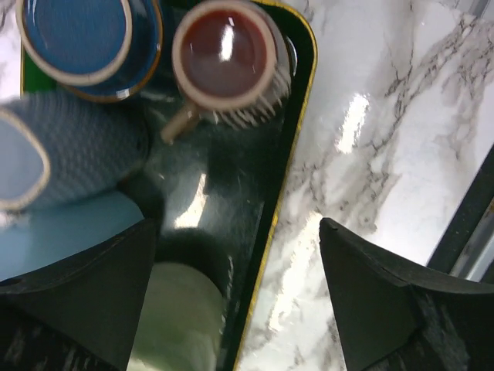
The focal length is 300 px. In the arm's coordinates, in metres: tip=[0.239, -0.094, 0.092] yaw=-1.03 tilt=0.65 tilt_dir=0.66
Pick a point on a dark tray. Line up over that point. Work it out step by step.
Dark tray: at (218, 179)
Where the gripper would land: (250, 190)
Gap right in the image ~ -0.023 m
Gap up in the image ~ 0.008 m
Image right, in the arm's axes = (cos(yaw), sin(yaw)) = (cos(-1.03), sin(-1.03)) = (0.515, -0.857)
Image up, in the arm's axes = (-sin(yaw), cos(yaw)) = (0.857, 0.515)
Move = gap right * image right + gap up * image up = -0.023 * (0.515, -0.857) + 0.008 * (0.857, 0.515) = (-0.005, 0.024) m
Goal = tip + move = (0.239, -0.094) + (-0.005, 0.024) = (0.234, -0.070) m
Distance to move = sqrt((-0.005)**2 + 0.024**2) = 0.025 m
Already lined up (within 0.02 m)? 0.025 >= 0.02, so no
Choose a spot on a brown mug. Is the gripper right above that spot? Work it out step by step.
Brown mug: at (230, 59)
Where the gripper would land: (250, 190)
Gap right in the image ~ 0.000 m
Gap up in the image ~ 0.074 m
Image right, in the arm's axes = (cos(yaw), sin(yaw)) = (cos(-1.03), sin(-1.03)) = (0.515, -0.857)
Image up, in the arm's axes = (-sin(yaw), cos(yaw)) = (0.857, 0.515)
Move = gap right * image right + gap up * image up = 0.000 * (0.515, -0.857) + 0.074 * (0.857, 0.515) = (0.063, 0.038) m
Goal = tip + move = (0.239, -0.094) + (0.063, 0.038) = (0.302, -0.056) m
Distance to move = sqrt(0.063**2 + 0.038**2) = 0.074 m
Lined up (within 0.02 m)? 0.074 >= 0.02, so no
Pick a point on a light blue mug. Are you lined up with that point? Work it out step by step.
Light blue mug: at (49, 236)
Where the gripper would land: (250, 190)
Gap right in the image ~ -0.101 m
Gap up in the image ~ -0.007 m
Image right, in the arm's axes = (cos(yaw), sin(yaw)) = (cos(-1.03), sin(-1.03)) = (0.515, -0.857)
Image up, in the arm's axes = (-sin(yaw), cos(yaw)) = (0.857, 0.515)
Move = gap right * image right + gap up * image up = -0.101 * (0.515, -0.857) + (-0.007) * (0.857, 0.515) = (-0.058, 0.083) m
Goal = tip + move = (0.239, -0.094) + (-0.058, 0.083) = (0.181, -0.011) m
Distance to move = sqrt((-0.058)**2 + 0.083**2) = 0.101 m
Lined up (within 0.02 m)? 0.101 >= 0.02, so no
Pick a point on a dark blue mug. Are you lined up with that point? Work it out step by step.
Dark blue mug: at (105, 49)
Where the gripper would land: (250, 190)
Gap right in the image ~ -0.055 m
Gap up in the image ~ 0.082 m
Image right, in the arm's axes = (cos(yaw), sin(yaw)) = (cos(-1.03), sin(-1.03)) = (0.515, -0.857)
Image up, in the arm's axes = (-sin(yaw), cos(yaw)) = (0.857, 0.515)
Move = gap right * image right + gap up * image up = -0.055 * (0.515, -0.857) + 0.082 * (0.857, 0.515) = (0.042, 0.089) m
Goal = tip + move = (0.239, -0.094) + (0.042, 0.089) = (0.281, -0.005) m
Distance to move = sqrt(0.042**2 + 0.089**2) = 0.098 m
Lined up (within 0.02 m)? 0.098 >= 0.02, so no
